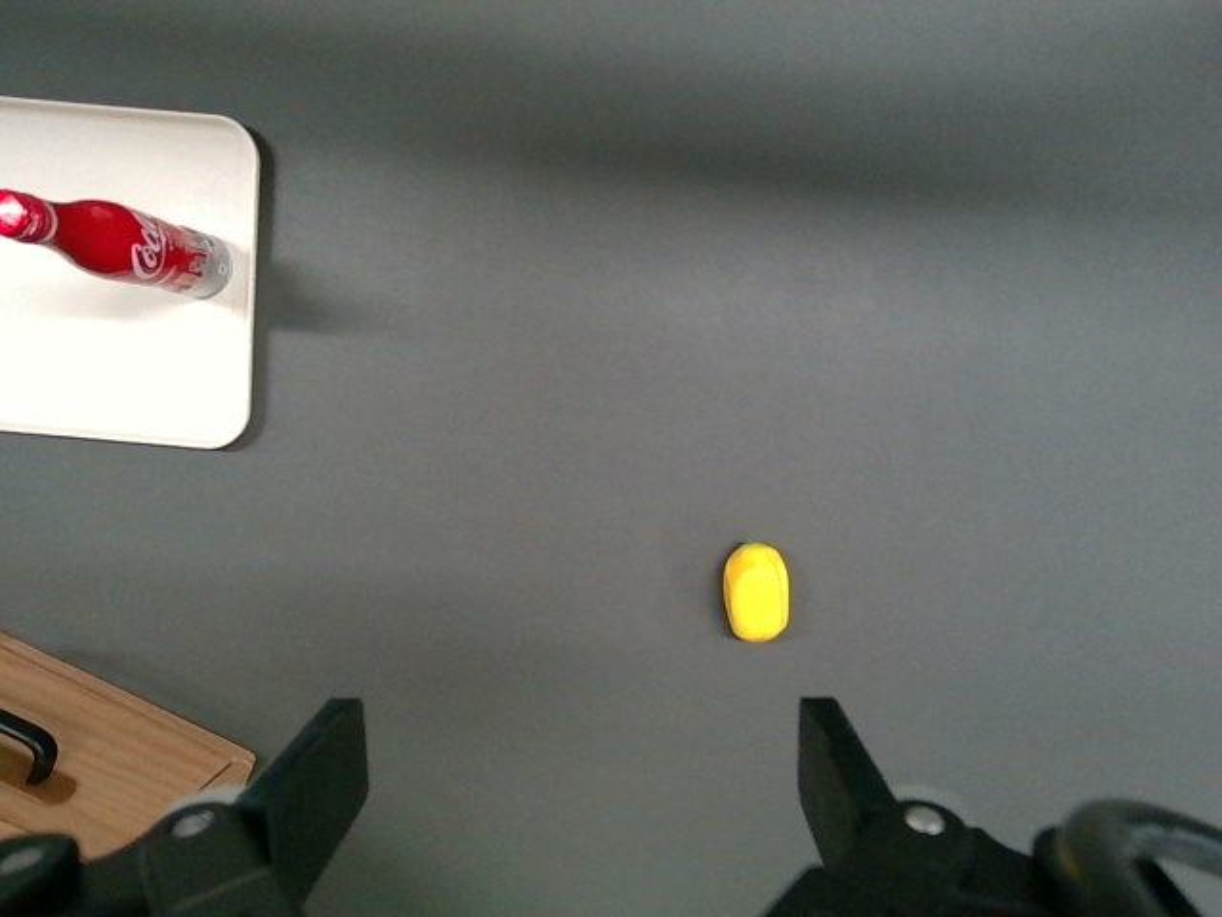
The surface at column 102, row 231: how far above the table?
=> approximately 0.133 meters
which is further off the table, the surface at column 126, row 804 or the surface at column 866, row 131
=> the surface at column 126, row 804
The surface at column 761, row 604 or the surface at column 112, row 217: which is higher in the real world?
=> the surface at column 112, row 217
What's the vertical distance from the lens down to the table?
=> approximately 0.604 meters
